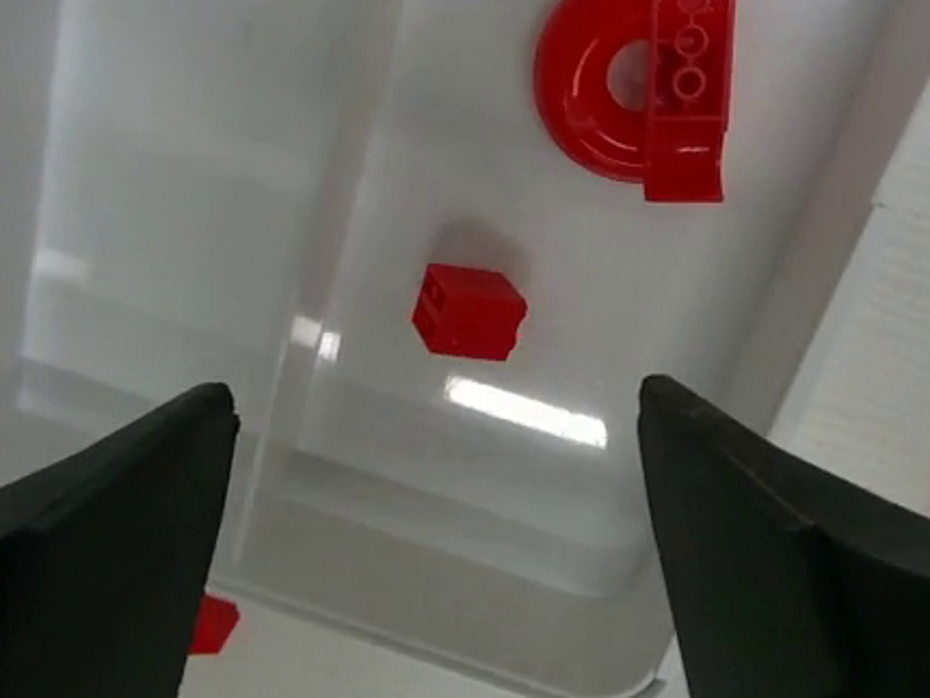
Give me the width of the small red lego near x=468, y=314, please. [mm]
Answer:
25 millimetres, roughly.
